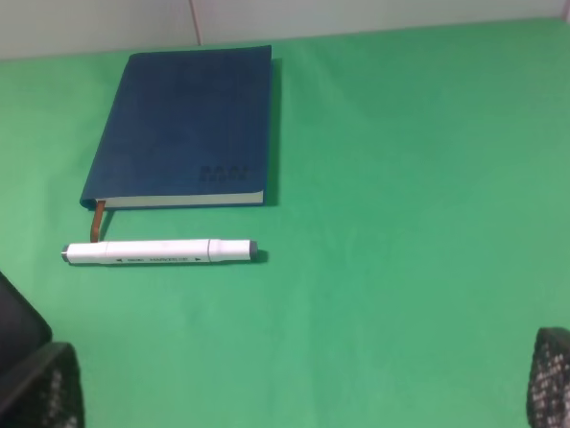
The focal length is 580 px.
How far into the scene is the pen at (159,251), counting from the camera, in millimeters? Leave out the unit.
444
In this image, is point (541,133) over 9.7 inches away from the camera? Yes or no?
yes
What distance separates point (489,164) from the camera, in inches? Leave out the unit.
20.0
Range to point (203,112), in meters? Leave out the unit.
0.558
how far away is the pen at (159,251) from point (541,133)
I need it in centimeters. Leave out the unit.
35.4
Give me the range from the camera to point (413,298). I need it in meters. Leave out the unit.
0.420
